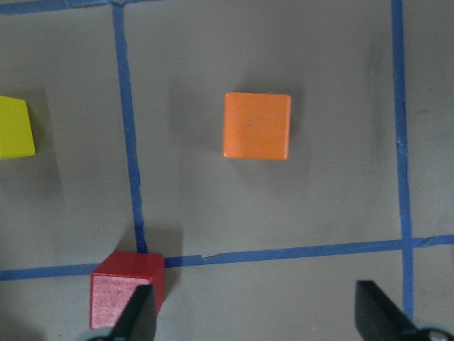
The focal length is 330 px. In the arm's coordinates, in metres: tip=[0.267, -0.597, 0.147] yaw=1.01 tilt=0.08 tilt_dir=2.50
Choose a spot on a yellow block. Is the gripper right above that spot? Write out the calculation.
Yellow block: at (16, 138)
Where the gripper would land: (242, 230)
Offset right in the picture ~ -0.184 m
Offset up in the picture ~ 0.086 m
Picture right, in the arm's axes = (cos(yaw), sin(yaw)) = (cos(1.01), sin(1.01)) = (0.532, 0.847)
Picture up, in the arm's axes = (-sin(yaw), cos(yaw)) = (-0.847, 0.532)
Move = offset right * picture right + offset up * picture up = -0.184 * (0.532, 0.847) + 0.086 * (-0.847, 0.532) = (-0.171, -0.110) m
New position = tip + move = (0.267, -0.597) + (-0.171, -0.110) = (0.096, -0.707) m
Length of the move = sqrt((-0.171)**2 + (-0.110)**2) = 0.203 m
Lined up (within 0.02 m)? 0.203 >= 0.02, so no
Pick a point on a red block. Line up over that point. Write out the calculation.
Red block: at (125, 270)
Where the gripper would land: (242, 230)
Offset right in the picture ~ -0.097 m
Offset up in the picture ~ -0.023 m
Picture right, in the arm's axes = (cos(yaw), sin(yaw)) = (cos(1.01), sin(1.01)) = (0.532, 0.847)
Picture up, in the arm's axes = (-sin(yaw), cos(yaw)) = (-0.847, 0.532)
Move = offset right * picture right + offset up * picture up = -0.097 * (0.532, 0.847) + (-0.023) * (-0.847, 0.532) = (-0.032, -0.094) m
New position = tip + move = (0.267, -0.597) + (-0.032, -0.094) = (0.235, -0.691) m
Length of the move = sqrt((-0.032)**2 + (-0.094)**2) = 0.099 m
Lined up before moving (within 0.02 m)? 0.099 >= 0.02, so no
